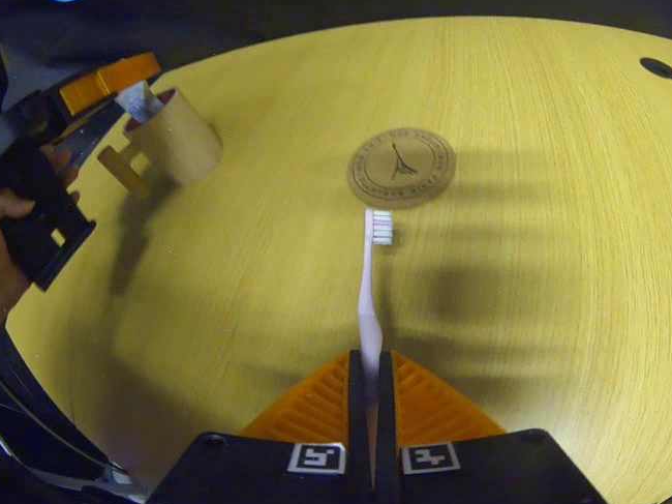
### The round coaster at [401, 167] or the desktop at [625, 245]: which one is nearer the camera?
the desktop

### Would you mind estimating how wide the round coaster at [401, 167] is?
10.1 centimeters

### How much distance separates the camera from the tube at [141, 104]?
28.6 centimeters

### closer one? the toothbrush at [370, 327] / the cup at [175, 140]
the toothbrush

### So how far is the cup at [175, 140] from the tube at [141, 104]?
6.5 centimeters

